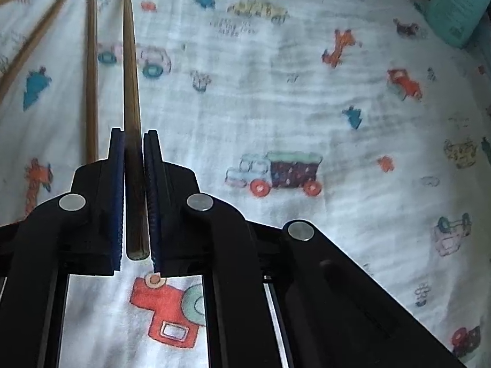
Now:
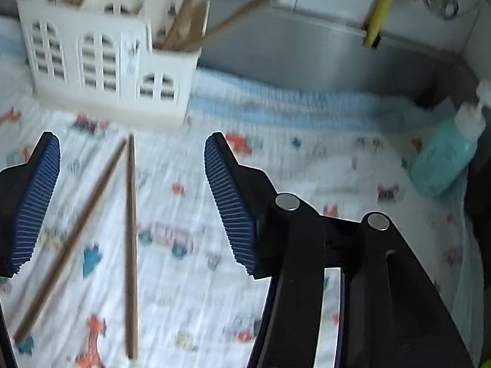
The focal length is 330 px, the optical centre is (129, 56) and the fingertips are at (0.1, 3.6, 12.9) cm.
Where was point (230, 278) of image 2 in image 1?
[227, 105]
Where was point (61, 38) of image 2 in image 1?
out of view
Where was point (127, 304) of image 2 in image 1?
[83, 140]
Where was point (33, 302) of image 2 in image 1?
out of view
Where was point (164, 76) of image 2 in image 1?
out of view
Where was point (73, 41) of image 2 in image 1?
out of view
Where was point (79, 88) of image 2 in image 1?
out of view
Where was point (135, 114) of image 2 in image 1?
out of view
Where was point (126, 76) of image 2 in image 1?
out of view
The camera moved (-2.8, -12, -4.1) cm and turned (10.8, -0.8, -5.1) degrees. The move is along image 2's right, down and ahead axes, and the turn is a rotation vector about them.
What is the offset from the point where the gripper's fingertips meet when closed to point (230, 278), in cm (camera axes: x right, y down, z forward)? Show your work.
Match in image 1: (227, 105)
Lens distortion: too large to triangulate
Depth by eye: about 22.6 cm
Right of the camera: about 8.6 cm
Down from the camera: about 19.0 cm
Offset = (right, down, depth) - fingertips = (8.6, 19.0, 22.6) - (0.1, 3.6, 12.9) = (8.5, 15.4, 9.7) cm
Would closing now pinch that exact spot? no
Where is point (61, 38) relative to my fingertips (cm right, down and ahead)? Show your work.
Match in image 1: out of view, so can't triangulate
Depth by eye: about 33.1 cm
Right of the camera: about -7.0 cm
Down from the camera: about -1.9 cm
Offset = (right, down, depth) - fingertips = (-7.0, -1.9, 33.1) - (0.1, 3.6, 12.9) = (-7.1, -5.5, 20.2) cm
Would closing now pinch that exact spot? no
